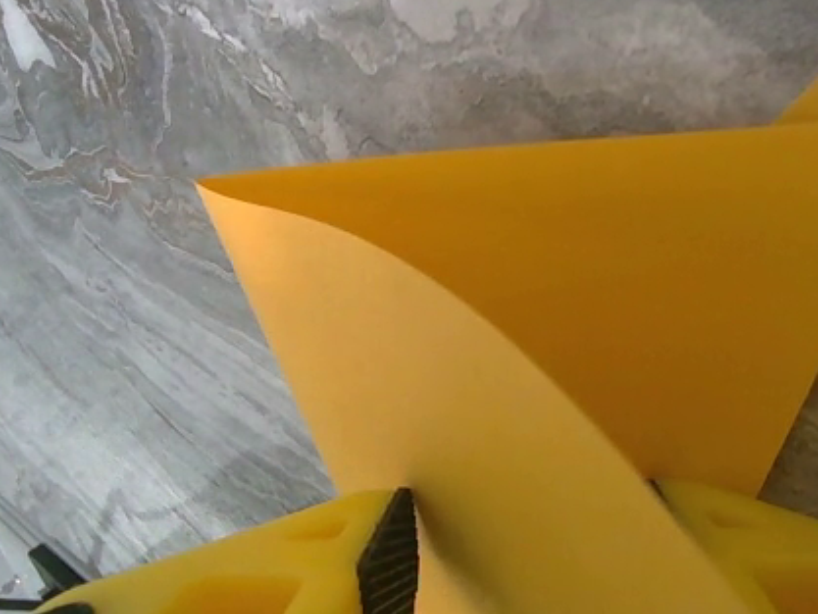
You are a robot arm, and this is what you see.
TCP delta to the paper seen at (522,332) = 0.1 cm left, 2.6 cm up, 0.2 cm forward
